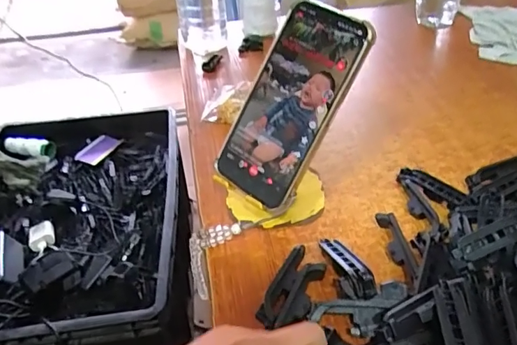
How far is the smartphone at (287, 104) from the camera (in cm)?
39.2
